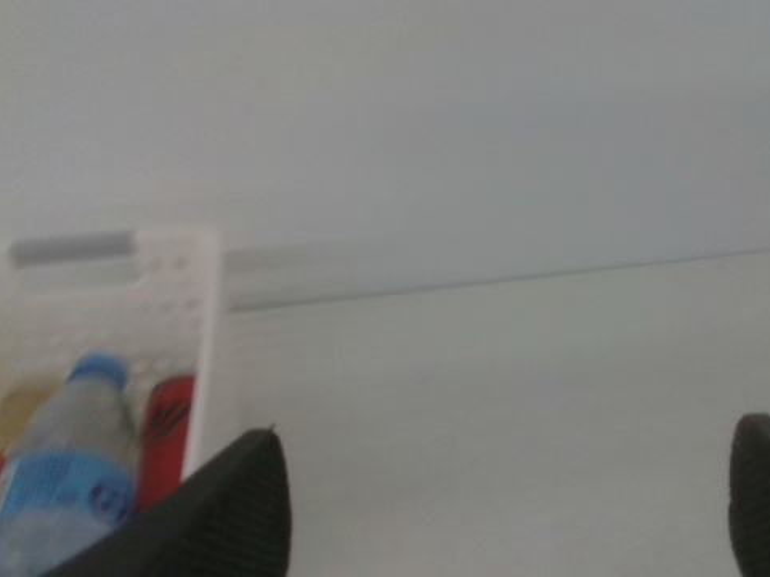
the dustbin at pixel (190,274) left/right from fingers	Left 19 centimetres.
end effector to the red soda can at pixel (170,420) axial	30 centimetres.
TCP to the dustbin at pixel (190,274) along tool axis	34 centimetres.
the red soda can at pixel (170,420) L/R	Left.
